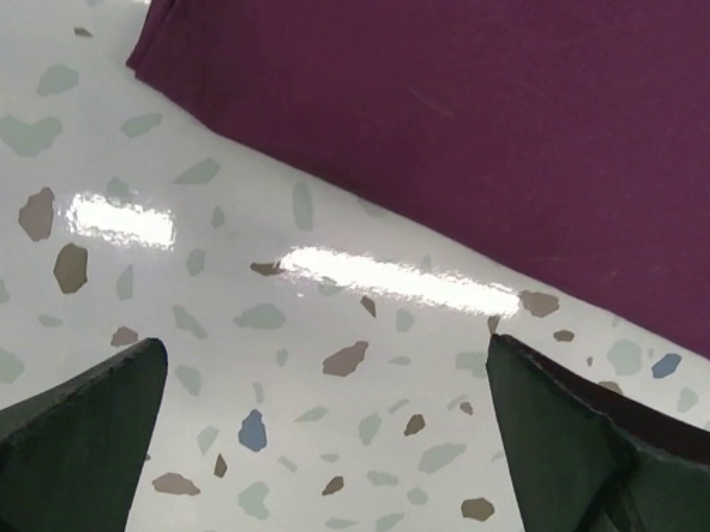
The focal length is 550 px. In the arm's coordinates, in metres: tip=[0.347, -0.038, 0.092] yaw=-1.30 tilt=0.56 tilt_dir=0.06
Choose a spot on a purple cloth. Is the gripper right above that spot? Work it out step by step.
Purple cloth: pixel (563, 89)
Going straight down, the gripper lands at: (309, 256)
Gap right in the image ≈ 0.099 m
Gap up in the image ≈ 0.066 m
Image right, in the arm's axes = (cos(yaw), sin(yaw)) = (cos(-1.30), sin(-1.30)) = (0.267, -0.964)
Image up, in the arm's axes = (-sin(yaw), cos(yaw)) = (0.964, 0.267)
Move = gap right * image right + gap up * image up = 0.099 * (0.267, -0.964) + 0.066 * (0.964, 0.267) = (0.090, -0.078) m
Goal = tip + move = (0.347, -0.038) + (0.090, -0.078) = (0.437, -0.116) m
Length of the move = sqrt(0.090^2 + (-0.078)^2) = 0.119 m
Lined up (within 0.02 m)? 0.119 >= 0.02, so no
